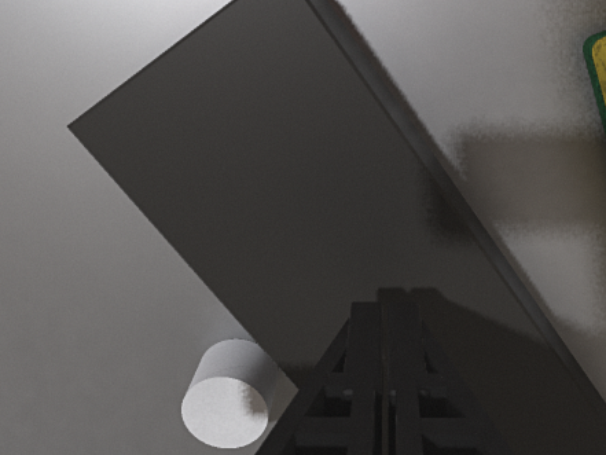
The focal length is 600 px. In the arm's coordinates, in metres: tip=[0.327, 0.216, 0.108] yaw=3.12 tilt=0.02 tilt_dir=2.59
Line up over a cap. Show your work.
Cap: pixel (231, 395)
Spot straight below the gripper: (384, 293)
Offset right in the image ≈ -0.041 m
Offset up in the image ≈ -0.040 m
Image right, in the arm's axes = (cos(yaw), sin(yaw)) = (cos(3.12), sin(3.12)) = (-1.000, 0.022)
Image up, in the arm's axes = (-sin(yaw), cos(yaw)) = (-0.022, -1.000)
Move = offset right × image right + offset up × image up = -0.041 × (-1.000, 0.022) + (-0.040) × (-0.022, -1.000) = (0.042, 0.039) m
Target = tip + move = (0.327, 0.216) + (0.042, 0.039) = (0.369, 0.255) m
Distance to move = √(0.042² + 0.039²) = 0.057 m
Already lined up (within 0.02 m)? 0.057 ≥ 0.02, so no
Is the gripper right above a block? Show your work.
Block: pixel (342, 223)
Spot straight below the gripper: (384, 293)
Offset right in the image ≈ -0.008 m
Offset up in the image ≈ 0.018 m
Image right, in the arm's axes = (cos(yaw), sin(yaw)) = (cos(3.12), sin(3.12)) = (-1.000, 0.022)
Image up, in the arm's axes = (-sin(yaw), cos(yaw)) = (-0.022, -1.000)
Move = offset right × image right + offset up × image up = -0.008 × (-1.000, 0.022) + 0.018 × (-0.022, -1.000) = (0.008, -0.018) m
Target = tip + move = (0.327, 0.216) + (0.008, -0.018) = (0.335, 0.198) m
Distance to move = √(0.008² + (-0.018)²) = 0.01970 m
Lined up (within 0.02 m)? 0.01970 < 0.02, so yes
